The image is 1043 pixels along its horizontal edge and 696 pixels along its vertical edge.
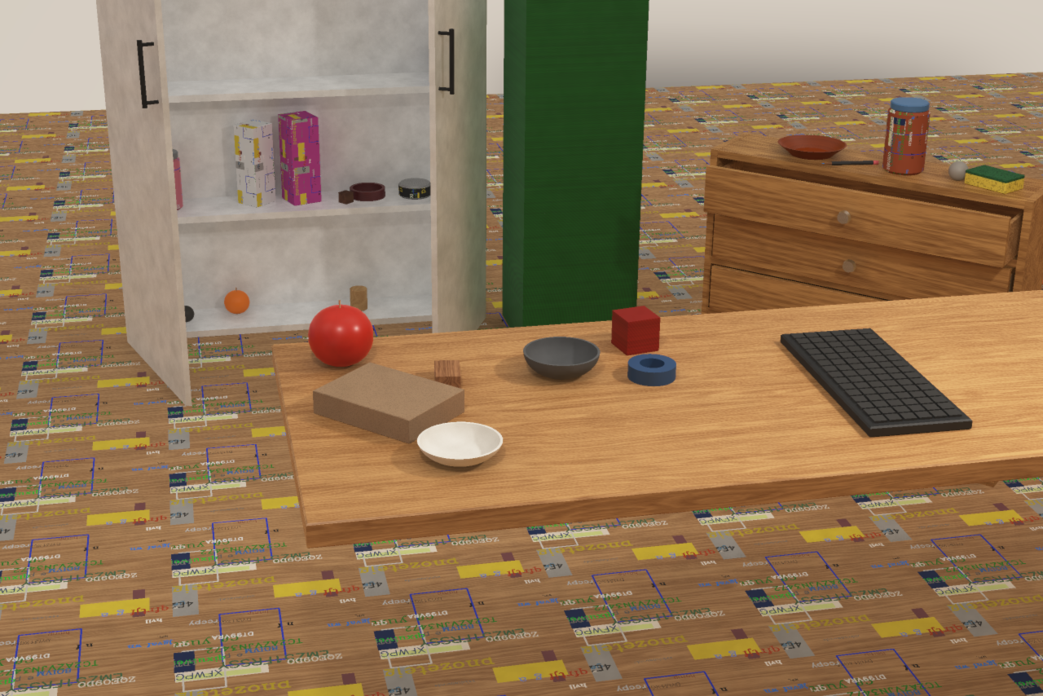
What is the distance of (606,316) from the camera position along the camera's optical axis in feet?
12.929

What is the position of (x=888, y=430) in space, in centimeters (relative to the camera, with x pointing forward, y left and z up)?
(184.2, -43.2, -9.7)

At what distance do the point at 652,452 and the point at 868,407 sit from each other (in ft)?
0.930

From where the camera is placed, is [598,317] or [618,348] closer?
[618,348]

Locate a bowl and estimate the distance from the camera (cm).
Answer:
(561, 357), 203.8 cm

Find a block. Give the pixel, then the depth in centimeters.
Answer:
[635,330], 205.7 centimeters

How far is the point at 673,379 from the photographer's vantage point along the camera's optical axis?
1.987m

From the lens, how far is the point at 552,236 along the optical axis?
3.828m

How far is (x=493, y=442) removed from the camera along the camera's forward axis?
179.0 cm

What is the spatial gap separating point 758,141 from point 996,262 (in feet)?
2.088

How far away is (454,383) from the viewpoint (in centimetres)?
195.3

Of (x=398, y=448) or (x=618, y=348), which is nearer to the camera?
(x=398, y=448)

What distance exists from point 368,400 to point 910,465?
0.631 meters

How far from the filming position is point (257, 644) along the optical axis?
2.692 meters

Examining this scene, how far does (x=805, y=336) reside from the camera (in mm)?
2089

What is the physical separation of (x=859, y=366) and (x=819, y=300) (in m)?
1.356

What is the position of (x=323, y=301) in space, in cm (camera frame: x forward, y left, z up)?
(419.3, 53.2, 12.6)

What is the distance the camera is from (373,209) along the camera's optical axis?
3963mm

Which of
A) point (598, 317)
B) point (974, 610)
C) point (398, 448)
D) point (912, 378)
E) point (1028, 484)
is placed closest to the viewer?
point (398, 448)
